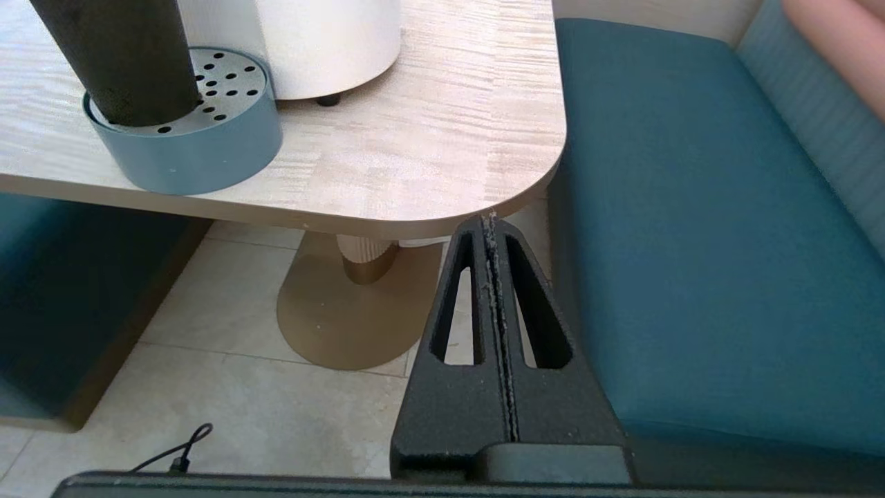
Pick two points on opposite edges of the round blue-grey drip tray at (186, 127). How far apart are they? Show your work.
Physical span: about 11.1 cm
Edge pixels: (114, 159), (272, 90)
Span in the image = sqrt((272 - 114)^2 + (159 - 90)^2) = 172 px
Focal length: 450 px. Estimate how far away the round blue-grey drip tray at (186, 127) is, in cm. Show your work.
Depth = focal length * physical span / span in the image = 450 * 11.1 / 172 = 29.0 cm
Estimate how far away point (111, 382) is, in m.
0.886
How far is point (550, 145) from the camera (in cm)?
34.5
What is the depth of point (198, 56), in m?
0.335
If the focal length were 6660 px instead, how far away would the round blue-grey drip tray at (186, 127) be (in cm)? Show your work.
Depth = focal length * physical span / span in the image = 6660 * 11.1 / 172 = 429.8 cm
